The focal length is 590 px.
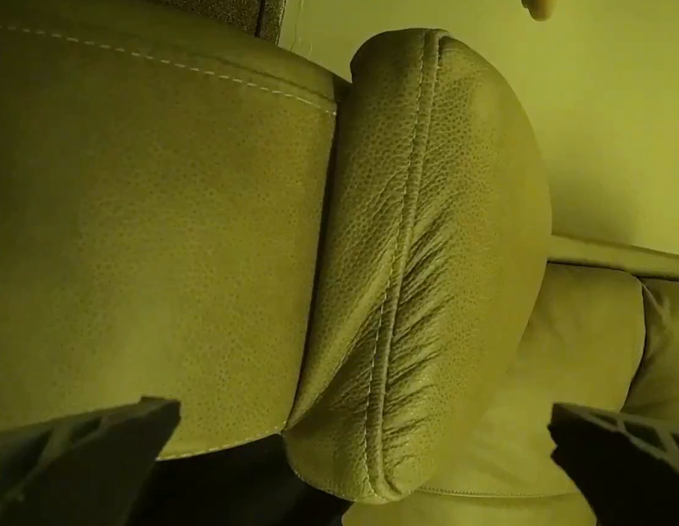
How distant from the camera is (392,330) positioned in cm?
20.8

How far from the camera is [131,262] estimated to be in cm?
16.5

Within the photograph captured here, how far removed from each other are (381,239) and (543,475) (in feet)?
1.709

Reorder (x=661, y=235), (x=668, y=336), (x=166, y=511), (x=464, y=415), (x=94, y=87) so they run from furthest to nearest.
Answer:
1. (x=661, y=235)
2. (x=668, y=336)
3. (x=166, y=511)
4. (x=464, y=415)
5. (x=94, y=87)

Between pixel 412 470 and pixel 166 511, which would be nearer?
pixel 412 470

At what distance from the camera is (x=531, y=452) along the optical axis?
0.612m

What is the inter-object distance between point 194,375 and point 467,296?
0.100 metres

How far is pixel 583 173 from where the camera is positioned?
44.98 inches

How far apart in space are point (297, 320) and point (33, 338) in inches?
3.33

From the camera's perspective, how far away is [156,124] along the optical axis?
0.163m

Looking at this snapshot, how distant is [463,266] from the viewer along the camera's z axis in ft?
0.692

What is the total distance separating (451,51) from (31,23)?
135mm

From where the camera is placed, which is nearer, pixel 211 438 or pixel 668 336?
pixel 211 438

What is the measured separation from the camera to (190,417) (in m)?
0.186

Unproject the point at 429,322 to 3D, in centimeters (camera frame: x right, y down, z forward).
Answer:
(3.2, 2.1, 20.9)

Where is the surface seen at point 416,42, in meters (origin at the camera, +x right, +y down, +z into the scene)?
(0.027, -0.078, 0.204)

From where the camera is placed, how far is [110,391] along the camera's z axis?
6.71 inches

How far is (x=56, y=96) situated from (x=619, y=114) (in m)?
1.188

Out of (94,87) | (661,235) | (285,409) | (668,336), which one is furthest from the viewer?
(661,235)

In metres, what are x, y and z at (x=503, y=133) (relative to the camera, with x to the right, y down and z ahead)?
(0.062, -0.050, 0.220)

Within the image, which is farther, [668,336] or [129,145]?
[668,336]

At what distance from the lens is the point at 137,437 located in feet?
0.335

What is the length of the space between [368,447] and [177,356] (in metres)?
0.079
